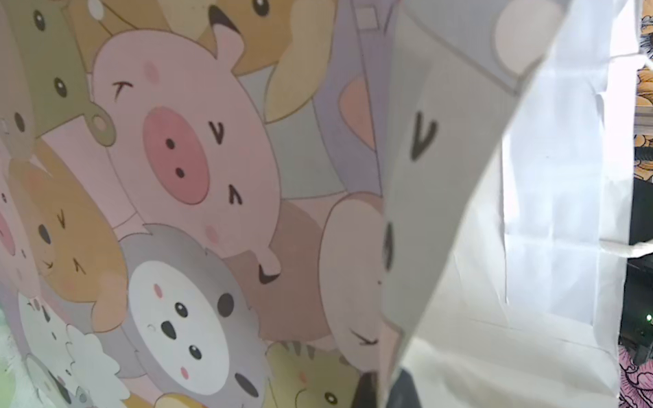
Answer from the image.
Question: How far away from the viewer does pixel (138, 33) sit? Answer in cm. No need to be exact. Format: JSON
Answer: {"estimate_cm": 11}

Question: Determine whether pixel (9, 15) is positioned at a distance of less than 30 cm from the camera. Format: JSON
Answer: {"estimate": true}

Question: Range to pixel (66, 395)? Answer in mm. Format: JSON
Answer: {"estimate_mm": 239}

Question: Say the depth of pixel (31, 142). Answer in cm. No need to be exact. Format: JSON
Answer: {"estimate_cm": 16}

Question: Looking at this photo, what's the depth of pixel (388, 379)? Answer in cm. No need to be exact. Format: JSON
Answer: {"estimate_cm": 8}

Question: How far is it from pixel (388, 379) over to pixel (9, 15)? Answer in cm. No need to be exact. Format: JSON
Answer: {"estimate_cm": 14}

